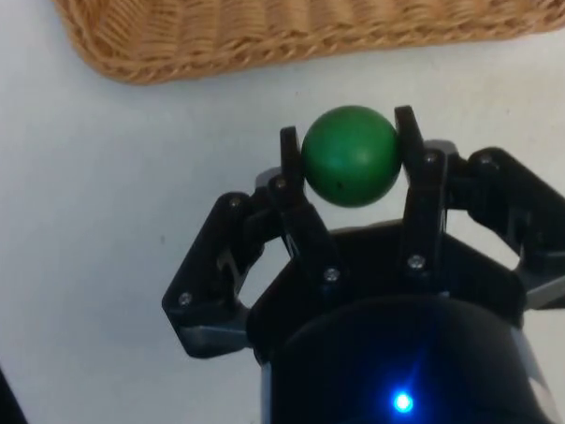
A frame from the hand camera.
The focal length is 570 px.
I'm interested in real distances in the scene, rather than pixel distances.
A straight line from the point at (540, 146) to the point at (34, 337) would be 45.5 cm long.
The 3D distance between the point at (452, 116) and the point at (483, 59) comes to 4.2 cm.
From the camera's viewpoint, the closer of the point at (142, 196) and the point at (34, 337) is the point at (142, 196).
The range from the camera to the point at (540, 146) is 41.4 cm.
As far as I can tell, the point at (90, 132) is 42.2 cm from the camera.
